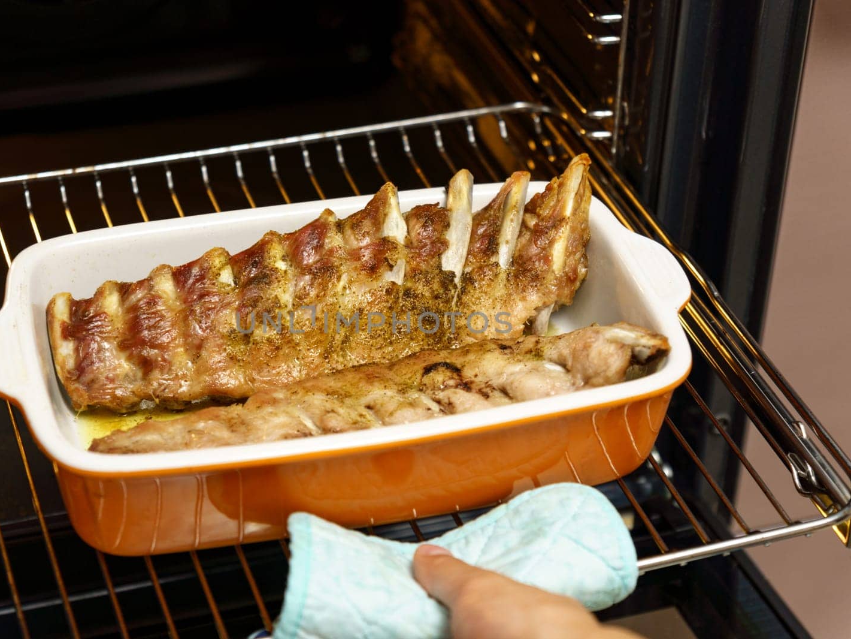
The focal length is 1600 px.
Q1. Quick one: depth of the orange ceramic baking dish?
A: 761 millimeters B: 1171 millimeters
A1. A

